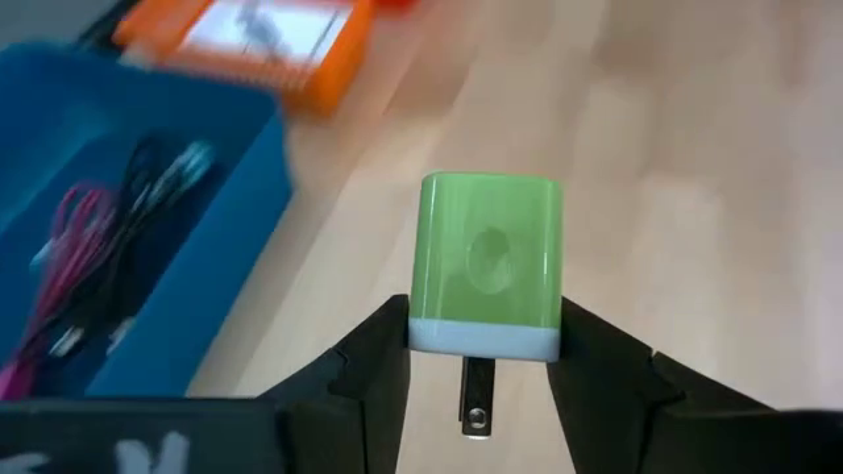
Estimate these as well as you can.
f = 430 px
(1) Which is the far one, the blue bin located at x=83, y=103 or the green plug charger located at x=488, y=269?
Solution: That would be the blue bin.
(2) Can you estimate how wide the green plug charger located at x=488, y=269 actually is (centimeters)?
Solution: The green plug charger located at x=488, y=269: about 3.0cm.
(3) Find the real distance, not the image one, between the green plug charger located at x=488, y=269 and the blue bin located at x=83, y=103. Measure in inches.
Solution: Somewhere around 13.2in.
